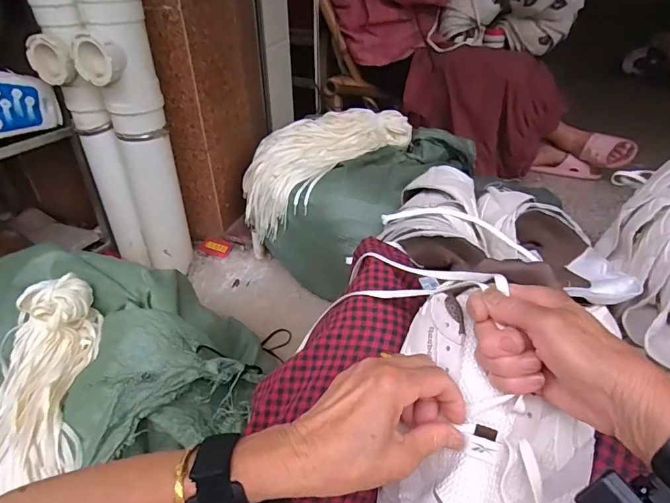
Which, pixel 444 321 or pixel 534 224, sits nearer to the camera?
pixel 444 321

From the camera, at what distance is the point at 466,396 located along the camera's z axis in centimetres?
32.8

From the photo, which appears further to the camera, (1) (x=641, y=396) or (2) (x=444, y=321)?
(2) (x=444, y=321)

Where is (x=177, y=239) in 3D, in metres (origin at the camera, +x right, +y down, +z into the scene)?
(-0.423, -0.031, 1.150)

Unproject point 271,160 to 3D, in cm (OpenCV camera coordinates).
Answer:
(-14.5, -20.6, 98.5)

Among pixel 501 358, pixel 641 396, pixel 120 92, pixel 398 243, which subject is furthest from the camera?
pixel 120 92

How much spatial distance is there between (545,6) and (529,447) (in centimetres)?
123.0

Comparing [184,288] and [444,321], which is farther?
[184,288]

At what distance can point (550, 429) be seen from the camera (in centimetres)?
31.7

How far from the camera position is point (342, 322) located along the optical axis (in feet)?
1.37

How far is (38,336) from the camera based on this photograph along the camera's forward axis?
684 millimetres

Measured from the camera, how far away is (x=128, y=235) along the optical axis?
1.11 metres

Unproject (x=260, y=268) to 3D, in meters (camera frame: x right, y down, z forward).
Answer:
(-0.192, 0.044, 1.100)

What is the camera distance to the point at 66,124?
1.01 m

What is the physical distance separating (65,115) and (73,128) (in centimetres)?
3.0

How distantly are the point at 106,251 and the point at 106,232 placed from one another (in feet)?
0.17

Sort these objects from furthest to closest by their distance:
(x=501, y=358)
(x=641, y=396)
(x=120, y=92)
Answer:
(x=120, y=92) → (x=501, y=358) → (x=641, y=396)

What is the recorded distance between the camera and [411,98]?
1261 mm

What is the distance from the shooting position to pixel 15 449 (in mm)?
546

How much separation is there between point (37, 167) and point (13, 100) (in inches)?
18.32

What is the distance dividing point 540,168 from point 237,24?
1.03 m

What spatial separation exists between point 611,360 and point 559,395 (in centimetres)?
5.4

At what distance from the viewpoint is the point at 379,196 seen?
0.80 meters
